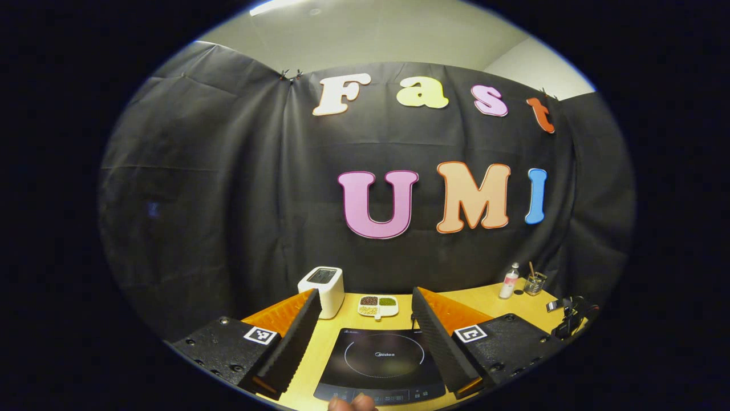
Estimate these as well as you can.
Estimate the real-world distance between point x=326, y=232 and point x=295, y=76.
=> 104.5 cm
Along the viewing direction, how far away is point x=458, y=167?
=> 61.0 cm
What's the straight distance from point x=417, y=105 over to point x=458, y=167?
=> 33.8 cm
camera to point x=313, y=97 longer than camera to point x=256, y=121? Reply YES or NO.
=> YES
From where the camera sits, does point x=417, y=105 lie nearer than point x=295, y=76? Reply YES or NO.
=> YES
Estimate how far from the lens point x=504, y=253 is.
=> 62.9 cm
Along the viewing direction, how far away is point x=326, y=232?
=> 72.5 cm
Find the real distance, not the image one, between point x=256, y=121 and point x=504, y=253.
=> 130.0 cm
